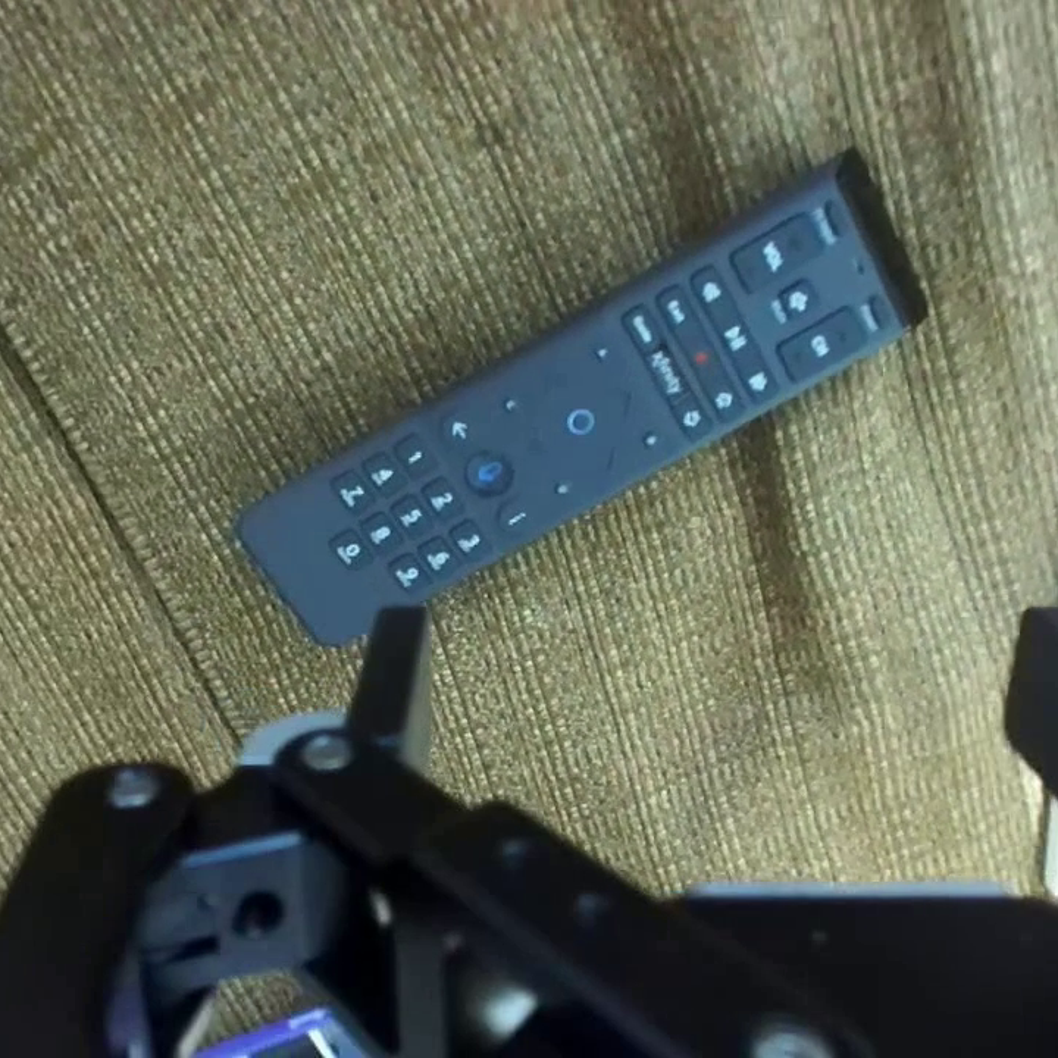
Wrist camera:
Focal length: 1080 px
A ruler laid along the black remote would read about 0.178 metres.
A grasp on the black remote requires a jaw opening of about 0.044 metres.
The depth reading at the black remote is 0.266 metres.
